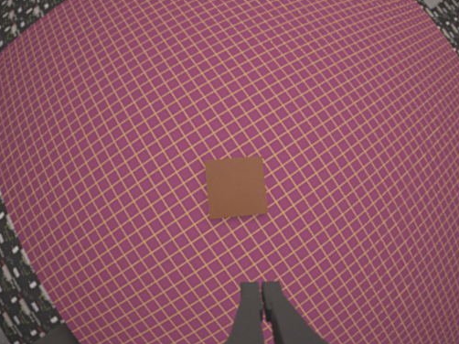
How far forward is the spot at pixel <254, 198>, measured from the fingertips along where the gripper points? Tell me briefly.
20.9 centimetres along the approach axis.
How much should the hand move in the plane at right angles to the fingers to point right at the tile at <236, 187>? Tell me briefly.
Slide 0.9 centimetres to the left and 1.2 centimetres up.
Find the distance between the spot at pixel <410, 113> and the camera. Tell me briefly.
About 35.3 centimetres from the camera.
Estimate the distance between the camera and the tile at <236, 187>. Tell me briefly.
That's 31.3 centimetres.
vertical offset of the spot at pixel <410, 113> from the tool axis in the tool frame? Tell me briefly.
12.0 centimetres up in the wrist view.
